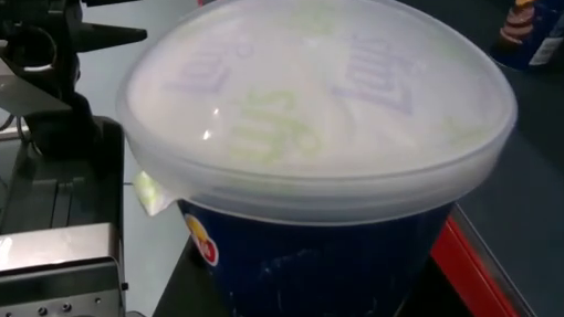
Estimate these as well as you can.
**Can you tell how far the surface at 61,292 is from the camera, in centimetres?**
39 cm.

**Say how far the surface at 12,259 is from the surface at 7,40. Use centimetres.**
24 cm.

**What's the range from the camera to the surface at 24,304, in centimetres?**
38 cm.

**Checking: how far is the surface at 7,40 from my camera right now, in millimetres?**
369 mm.

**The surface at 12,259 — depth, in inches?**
15 in.

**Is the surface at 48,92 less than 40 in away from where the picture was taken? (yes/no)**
Yes.

